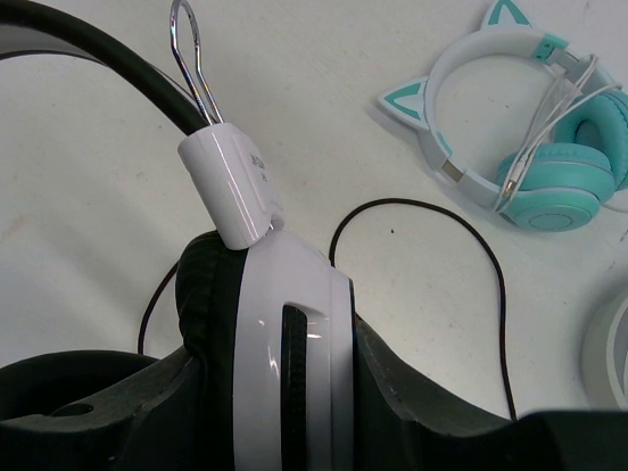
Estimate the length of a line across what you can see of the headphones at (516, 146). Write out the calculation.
Physical size ≈ 16.8 cm
Edges: (470, 199), (595, 57)
Size in pixels = √((595 - 470)² + (199 - 57)²) = 189 px
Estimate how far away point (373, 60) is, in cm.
41.1
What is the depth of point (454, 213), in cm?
40.4
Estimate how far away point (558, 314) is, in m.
0.409
